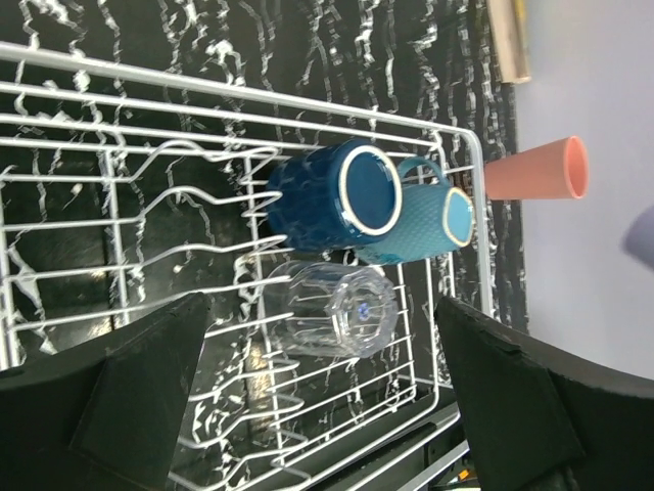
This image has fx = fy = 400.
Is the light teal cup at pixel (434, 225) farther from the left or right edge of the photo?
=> left
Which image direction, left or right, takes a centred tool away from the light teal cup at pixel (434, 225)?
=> left
